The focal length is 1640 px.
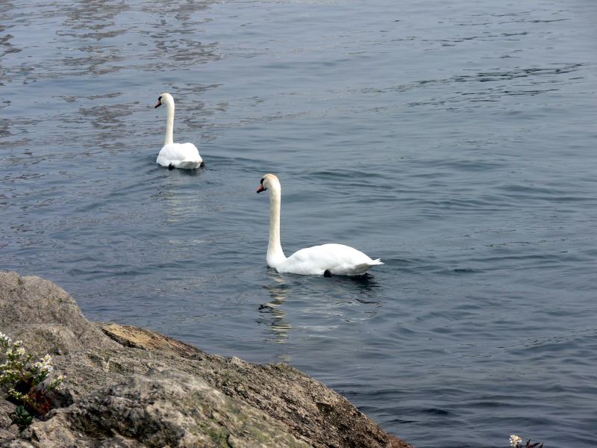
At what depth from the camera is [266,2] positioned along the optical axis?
6401 centimetres

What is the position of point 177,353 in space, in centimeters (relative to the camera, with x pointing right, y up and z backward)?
(-77, -82, -1043)

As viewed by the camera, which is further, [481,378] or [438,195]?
[438,195]

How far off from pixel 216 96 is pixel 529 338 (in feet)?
79.8

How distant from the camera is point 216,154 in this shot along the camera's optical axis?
32.2 metres

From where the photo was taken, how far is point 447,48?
152ft

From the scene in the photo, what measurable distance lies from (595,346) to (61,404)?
9.89 m

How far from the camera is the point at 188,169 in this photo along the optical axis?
30.5m

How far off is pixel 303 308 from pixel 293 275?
2.41 m

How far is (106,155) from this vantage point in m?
32.0

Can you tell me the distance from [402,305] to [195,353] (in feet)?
29.2

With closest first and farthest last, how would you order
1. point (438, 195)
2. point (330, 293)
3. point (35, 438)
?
point (35, 438), point (330, 293), point (438, 195)

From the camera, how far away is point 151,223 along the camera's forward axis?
81.8ft

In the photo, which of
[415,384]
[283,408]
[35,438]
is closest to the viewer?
[35,438]

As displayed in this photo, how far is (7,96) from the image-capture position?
41507 mm

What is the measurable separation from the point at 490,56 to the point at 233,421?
38.4 m

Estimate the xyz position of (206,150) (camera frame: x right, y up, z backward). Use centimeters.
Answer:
(-185, 148, -3302)

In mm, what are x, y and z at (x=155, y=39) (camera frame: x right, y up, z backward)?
(-4589, 5907, -52718)

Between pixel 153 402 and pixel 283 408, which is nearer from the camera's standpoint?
pixel 153 402

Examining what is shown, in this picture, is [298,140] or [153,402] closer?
[153,402]

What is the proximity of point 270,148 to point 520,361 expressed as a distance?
17592 mm

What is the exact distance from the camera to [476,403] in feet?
44.2

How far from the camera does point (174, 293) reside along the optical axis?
65.0 feet
